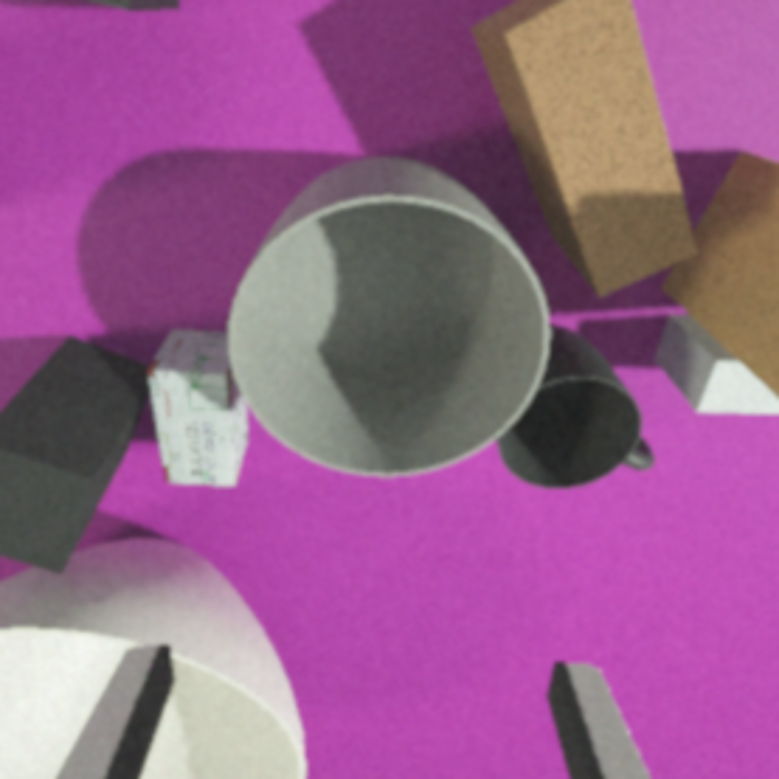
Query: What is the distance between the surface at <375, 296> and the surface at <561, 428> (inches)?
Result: about 5 inches
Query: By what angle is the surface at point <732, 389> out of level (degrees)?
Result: about 0°
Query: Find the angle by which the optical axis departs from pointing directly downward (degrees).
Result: about 33°
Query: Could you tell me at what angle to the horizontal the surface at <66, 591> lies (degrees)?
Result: about 69°
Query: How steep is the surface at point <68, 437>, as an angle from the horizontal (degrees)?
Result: about 90°
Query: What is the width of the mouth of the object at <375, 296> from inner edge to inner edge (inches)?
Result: about 5 inches
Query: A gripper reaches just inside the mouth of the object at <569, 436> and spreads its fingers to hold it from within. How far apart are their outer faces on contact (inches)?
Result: about 3 inches
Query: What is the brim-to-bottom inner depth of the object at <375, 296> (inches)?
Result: about 3 inches
